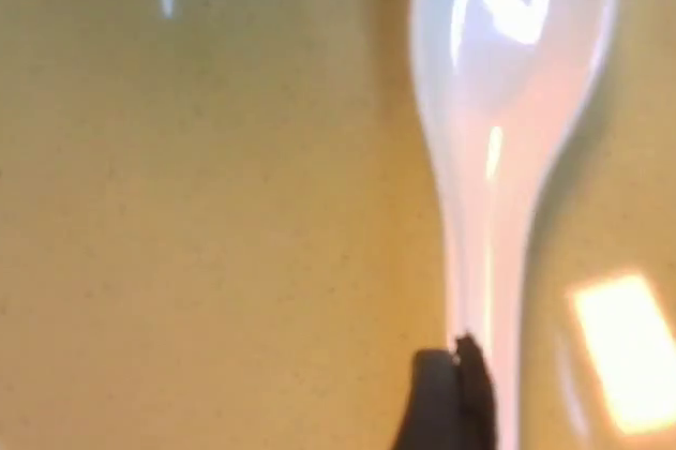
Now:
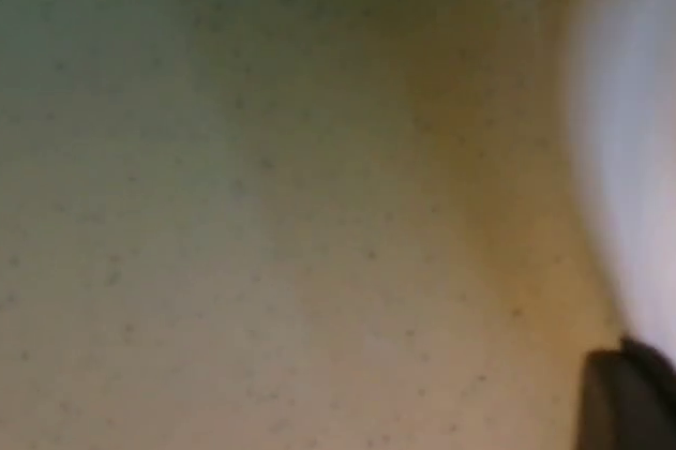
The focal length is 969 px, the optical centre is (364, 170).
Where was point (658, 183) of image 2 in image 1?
[447, 113]
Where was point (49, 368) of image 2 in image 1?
[75, 243]
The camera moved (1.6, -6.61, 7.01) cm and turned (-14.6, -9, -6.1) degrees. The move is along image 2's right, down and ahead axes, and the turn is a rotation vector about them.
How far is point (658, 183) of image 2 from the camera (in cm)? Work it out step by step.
In image 1: (447, 113)
Lens distortion: small
With the camera's turn undone = (447, 113) rotated by (14.6, 9, 6.1) degrees = (632, -131)
Disparity in y = -131 − 183 = -314 px
Pixels from centre = -131 − 170 = -301 px
Depth = (focal length × move down − pixels from centre × move ahead) ÷ disparity = (969 × (-6.61) − (-301) × 7.01) ÷ (-314) = (-6405.09 − (-2110.01)) ÷ (-314) = -4295.08 ÷ (-314) = 13.7 cm
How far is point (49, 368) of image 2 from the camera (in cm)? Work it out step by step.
In image 1: (75, 243)
Lens distortion: small
With the camera's turn undone = (75, 243) rotated by (14.6, 9, 6.1) degrees = (239, -27)
Disparity in y = -27 − 368 = -395 px
Pixels from centre = -27 − 170 = -197 px
Depth = (focal length × move down − pixels from centre × move ahead) ÷ disparity = (969 × (-6.61) − (-197) × 7.01) ÷ (-395) = (-6405.09 − (-1380.97)) ÷ (-395) = -5024.12 ÷ (-395) = 12.7 cm
